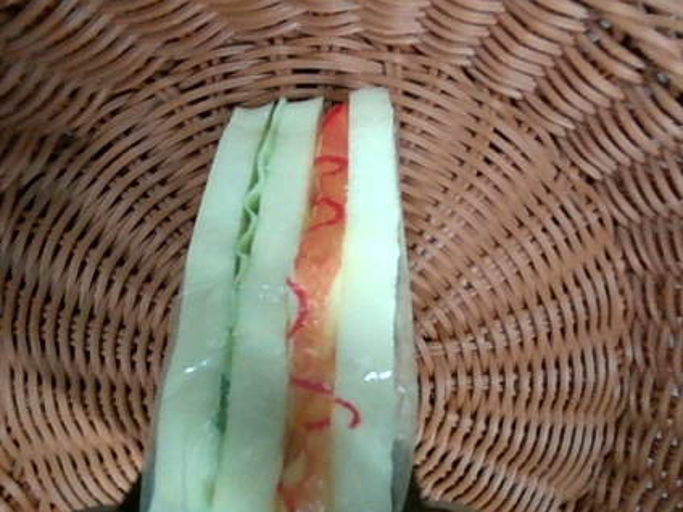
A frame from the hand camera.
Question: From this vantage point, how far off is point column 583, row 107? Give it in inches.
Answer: Looks like 6.8in.

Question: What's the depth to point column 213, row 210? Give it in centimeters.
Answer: Point column 213, row 210 sits about 16.5cm away.

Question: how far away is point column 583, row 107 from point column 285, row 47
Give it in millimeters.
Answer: Roughly 88mm in a straight line.

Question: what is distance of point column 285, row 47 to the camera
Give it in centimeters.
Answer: Point column 285, row 47 sits about 18.3cm away.

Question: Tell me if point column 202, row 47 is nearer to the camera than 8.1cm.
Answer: nope

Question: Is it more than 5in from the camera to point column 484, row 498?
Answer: yep

